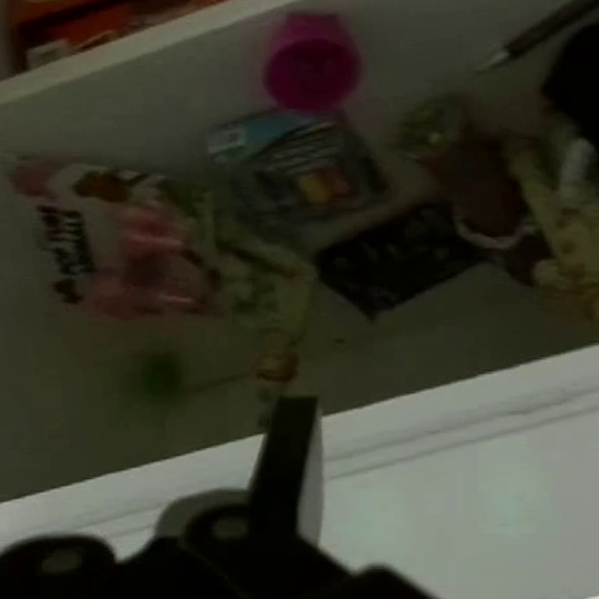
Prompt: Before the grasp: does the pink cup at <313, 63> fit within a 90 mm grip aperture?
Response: yep

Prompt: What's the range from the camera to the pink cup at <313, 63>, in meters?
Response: The depth is 0.569 m.

